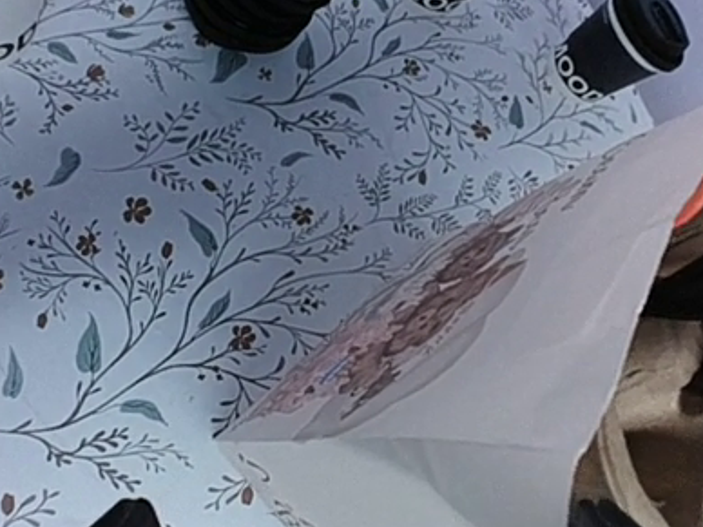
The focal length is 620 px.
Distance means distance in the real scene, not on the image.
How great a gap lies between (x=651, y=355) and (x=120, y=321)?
0.865 ft

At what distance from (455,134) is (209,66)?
0.642 feet

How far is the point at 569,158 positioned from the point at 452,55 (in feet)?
0.47

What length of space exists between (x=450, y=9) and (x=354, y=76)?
0.12 m

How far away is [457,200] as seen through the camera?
450 millimetres

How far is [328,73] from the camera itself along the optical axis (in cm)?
42.8

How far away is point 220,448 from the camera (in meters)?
0.32

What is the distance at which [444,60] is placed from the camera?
48.3 cm

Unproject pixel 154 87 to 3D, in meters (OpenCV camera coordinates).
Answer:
(-0.124, -0.109, 0.364)

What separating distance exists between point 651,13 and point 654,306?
37.0 cm

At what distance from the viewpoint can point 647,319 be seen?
19.3cm

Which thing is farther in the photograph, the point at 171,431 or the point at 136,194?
the point at 136,194

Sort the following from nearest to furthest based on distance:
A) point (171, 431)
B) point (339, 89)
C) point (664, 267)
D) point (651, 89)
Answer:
point (664, 267) < point (171, 431) < point (339, 89) < point (651, 89)

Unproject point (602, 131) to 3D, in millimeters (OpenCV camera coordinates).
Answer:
(245, -127, 559)

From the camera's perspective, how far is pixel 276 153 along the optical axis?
0.39 m

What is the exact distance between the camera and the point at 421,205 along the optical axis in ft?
1.43

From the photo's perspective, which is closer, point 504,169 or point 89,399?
point 89,399

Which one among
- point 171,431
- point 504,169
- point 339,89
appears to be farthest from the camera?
point 504,169

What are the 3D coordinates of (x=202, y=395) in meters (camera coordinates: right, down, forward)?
(-0.083, 0.074, 0.334)

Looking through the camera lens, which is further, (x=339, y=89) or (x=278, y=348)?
(x=339, y=89)

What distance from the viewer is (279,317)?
367 mm

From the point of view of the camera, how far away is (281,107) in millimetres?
402

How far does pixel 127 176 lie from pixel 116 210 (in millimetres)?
23
